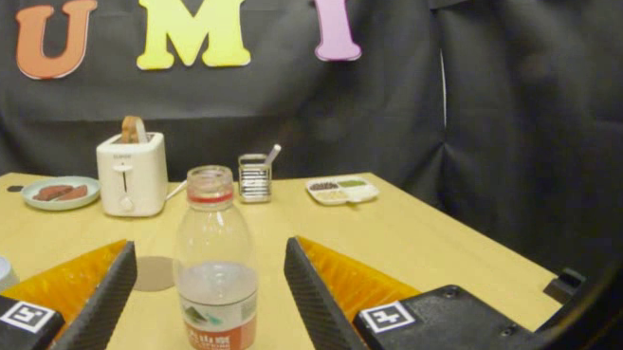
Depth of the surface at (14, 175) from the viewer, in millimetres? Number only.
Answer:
619
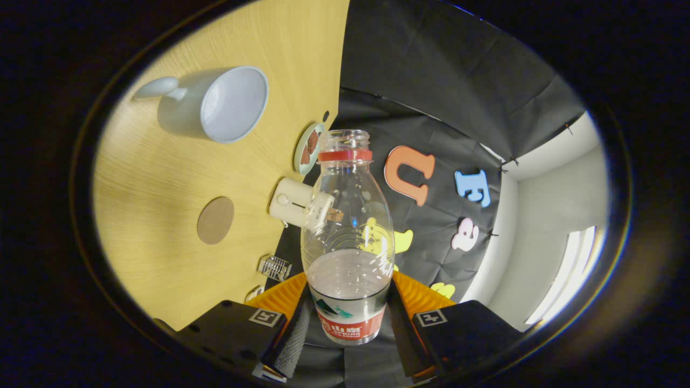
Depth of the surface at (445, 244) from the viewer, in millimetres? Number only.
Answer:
971
